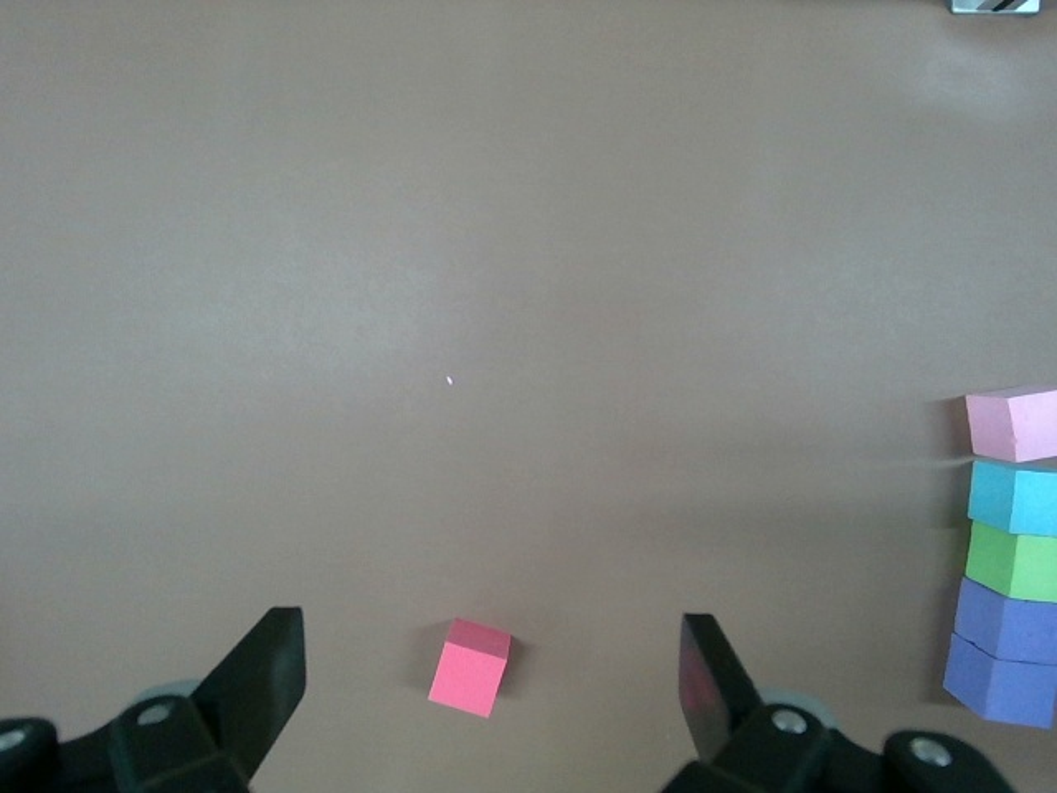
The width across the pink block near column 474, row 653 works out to 5.7 centimetres.
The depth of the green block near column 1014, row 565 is 58.1 centimetres.
